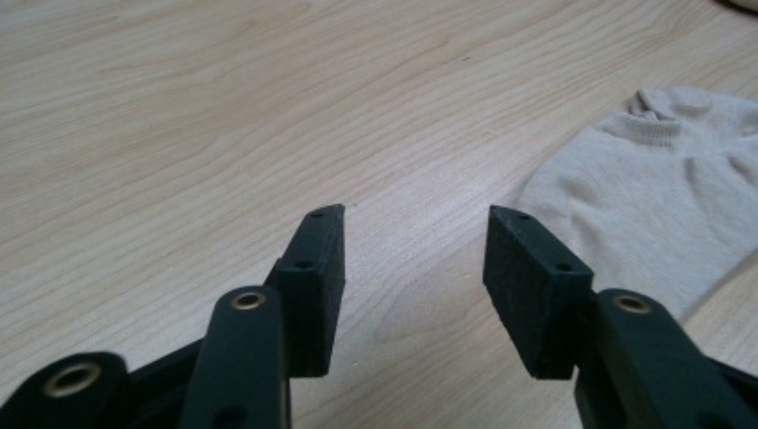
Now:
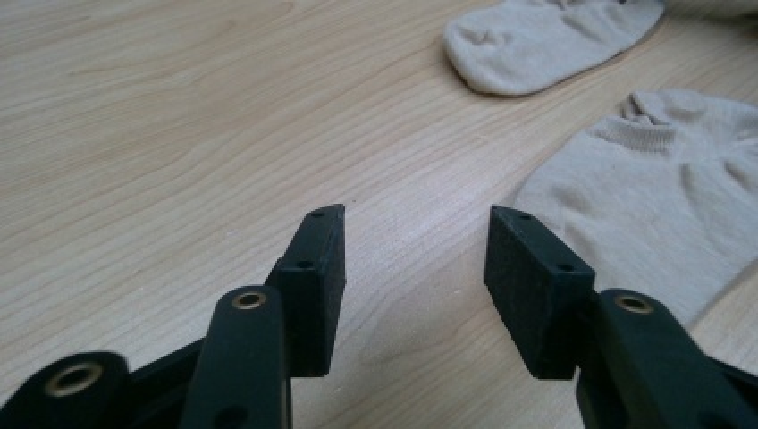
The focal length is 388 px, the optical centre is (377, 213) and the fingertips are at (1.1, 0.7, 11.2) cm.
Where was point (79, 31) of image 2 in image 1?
[108, 30]
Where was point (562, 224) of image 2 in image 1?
[568, 213]
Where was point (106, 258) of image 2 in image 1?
[137, 241]
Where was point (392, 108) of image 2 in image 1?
[406, 103]
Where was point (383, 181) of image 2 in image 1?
[397, 172]
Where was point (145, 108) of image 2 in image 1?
[172, 102]
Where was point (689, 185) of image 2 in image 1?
[693, 177]
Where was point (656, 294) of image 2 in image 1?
[659, 281]
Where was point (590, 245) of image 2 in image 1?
[595, 233]
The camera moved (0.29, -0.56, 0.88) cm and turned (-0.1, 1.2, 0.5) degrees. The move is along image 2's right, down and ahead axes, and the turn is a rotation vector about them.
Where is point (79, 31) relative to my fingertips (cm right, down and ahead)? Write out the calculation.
Match in image 1: (108, 30)
Lens distortion: small
Corrected for the turn = (108, 30) rotated by (0.1, -1.2, -0.5) degrees = (94, 29)
Shift in x = 94 - 79 = 15 px
Pixels from centre = 94 - 377 = -283 px
Depth = (focal length × move right - pixels from centre × move ahead) / shift = (388 × 0.29 - (-283) × 0.88) / 15 = (112.52 - (-249.04)) / 15 = 361.56 / 15 = 24.1 cm
Right of the camera ≈ -18.7 cm
Down from the camera ≈ -11.5 cm
From the fingertips = (right, down, depth) - fingertips = (-18.7, -11.5, 24.1) - (1.1, 0.7, 11.2) = (-19.8, -12.2, 12.9) cm
Between the fingers? no
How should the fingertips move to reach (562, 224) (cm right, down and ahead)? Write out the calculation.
Match in image 1: (568, 213)
Lens distortion: small, but the shift is too small to rely on once the turn is undone
Depth ≈ 16.5 cm
Right of the camera = (x - centre x) × depth / focal length = (562 - 377) × 16.5 / 388 = 7.9 cm
Down from the camera = (y - centre y) × depth / focal length = (224 - 213) × 16.5 / 388 = 0.5 cm
From the fingertips = (right, down, depth) - fingertips = (7.9, 0.5, 16.5) - (1.1, 0.7, 11.2) = (6.8, -0.2, 5.3) cm
Between the fingers? no
